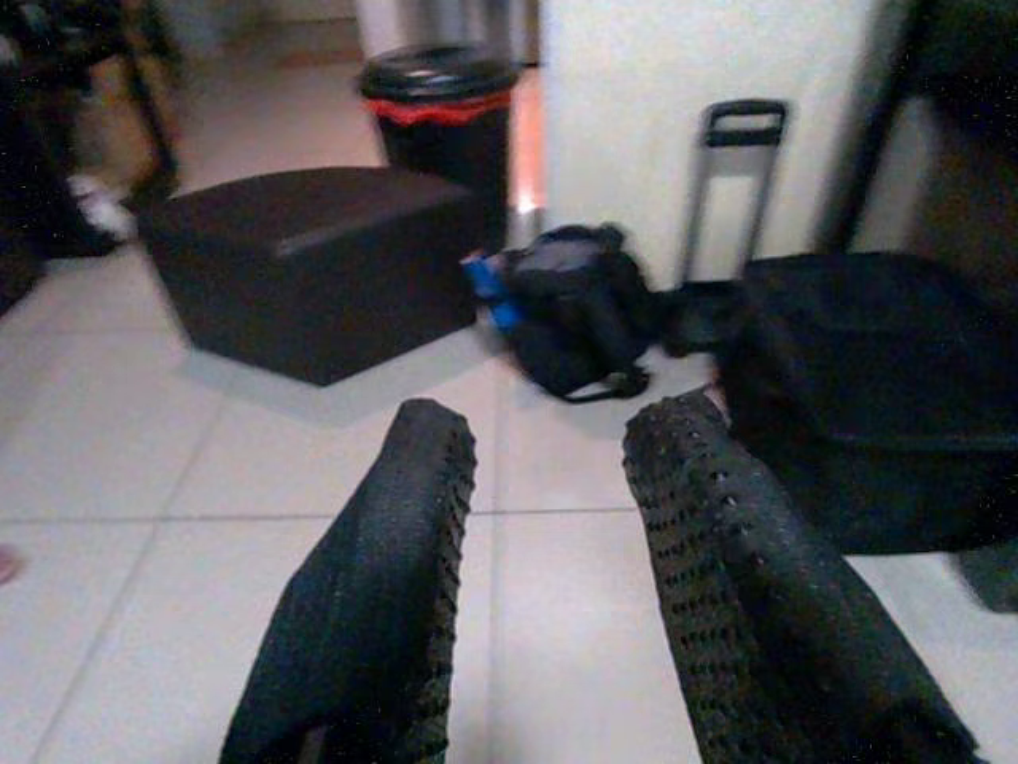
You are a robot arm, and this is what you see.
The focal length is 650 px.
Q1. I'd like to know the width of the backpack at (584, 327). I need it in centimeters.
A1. about 23.8 centimeters

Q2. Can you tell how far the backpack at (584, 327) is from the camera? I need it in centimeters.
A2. about 106.2 centimeters

